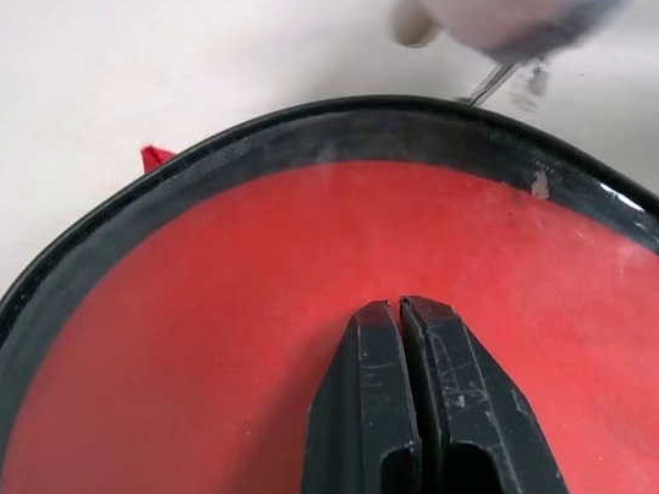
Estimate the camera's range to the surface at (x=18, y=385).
10.1 cm
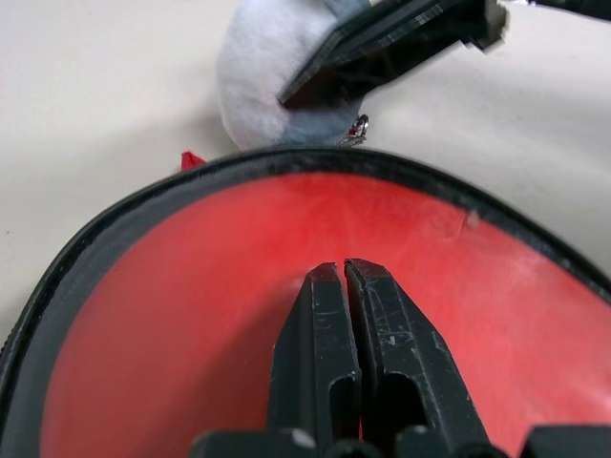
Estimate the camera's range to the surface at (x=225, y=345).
10.0 cm
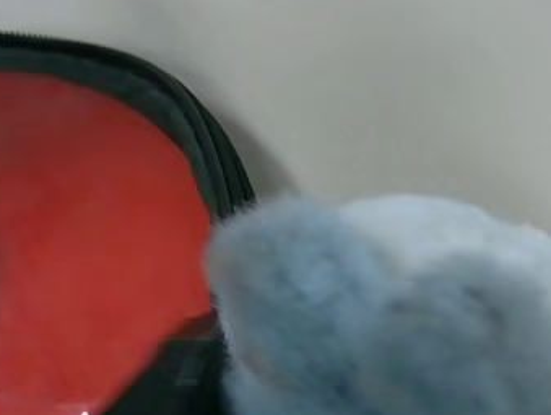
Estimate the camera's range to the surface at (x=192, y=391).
7.0 cm
